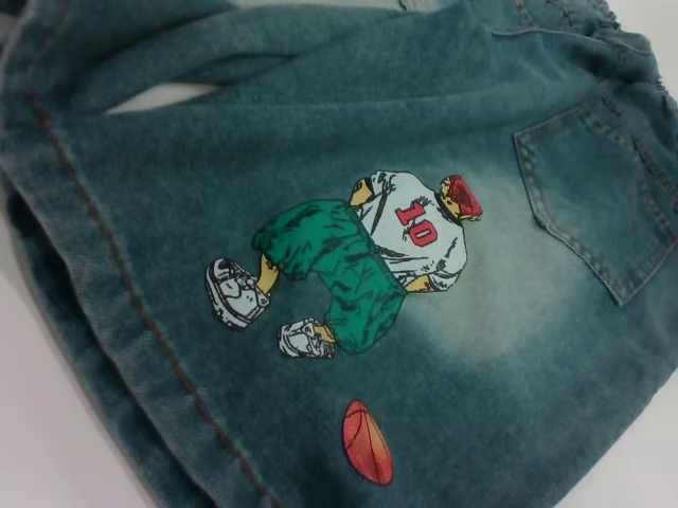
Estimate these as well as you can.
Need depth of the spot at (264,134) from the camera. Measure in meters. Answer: 0.234
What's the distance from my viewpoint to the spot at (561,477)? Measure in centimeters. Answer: 27.1
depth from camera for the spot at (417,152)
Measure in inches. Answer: 12.3
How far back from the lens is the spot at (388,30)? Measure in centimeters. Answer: 29.5
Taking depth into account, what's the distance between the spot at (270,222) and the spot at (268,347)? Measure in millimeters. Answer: 49
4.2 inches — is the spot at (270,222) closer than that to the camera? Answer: no
